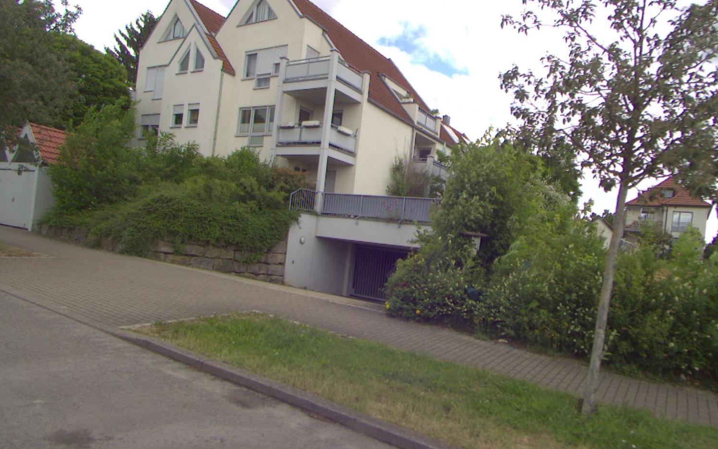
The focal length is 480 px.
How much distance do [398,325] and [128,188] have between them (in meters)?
14.0

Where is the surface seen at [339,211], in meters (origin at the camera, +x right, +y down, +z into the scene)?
(-0.74, -0.49, 19.11)

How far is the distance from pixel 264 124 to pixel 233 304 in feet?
64.0

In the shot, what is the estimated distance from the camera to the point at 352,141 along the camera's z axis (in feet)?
69.9

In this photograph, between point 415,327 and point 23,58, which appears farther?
point 23,58

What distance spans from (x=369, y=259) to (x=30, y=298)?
1604cm

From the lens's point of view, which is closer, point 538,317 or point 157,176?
point 538,317

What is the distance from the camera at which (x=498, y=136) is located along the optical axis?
528 cm

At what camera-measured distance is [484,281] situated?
9.57 m

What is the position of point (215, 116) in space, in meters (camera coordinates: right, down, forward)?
(-6.97, -5.04, 24.13)

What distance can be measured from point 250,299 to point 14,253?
7.06 metres

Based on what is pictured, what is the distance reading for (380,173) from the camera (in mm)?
22955

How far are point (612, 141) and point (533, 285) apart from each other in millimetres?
3093

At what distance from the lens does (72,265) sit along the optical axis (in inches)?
456

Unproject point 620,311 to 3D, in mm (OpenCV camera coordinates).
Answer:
(3669, 1175, 6343)

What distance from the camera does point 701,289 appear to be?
591cm

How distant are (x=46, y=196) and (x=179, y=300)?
42.3 feet

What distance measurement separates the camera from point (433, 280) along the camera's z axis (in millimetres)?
8622

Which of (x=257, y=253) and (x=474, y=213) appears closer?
(x=474, y=213)

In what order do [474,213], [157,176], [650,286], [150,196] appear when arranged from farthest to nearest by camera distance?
[157,176], [150,196], [474,213], [650,286]

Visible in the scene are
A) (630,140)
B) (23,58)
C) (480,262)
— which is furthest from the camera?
(23,58)

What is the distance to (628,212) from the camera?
4270 millimetres

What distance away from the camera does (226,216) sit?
53.7 ft
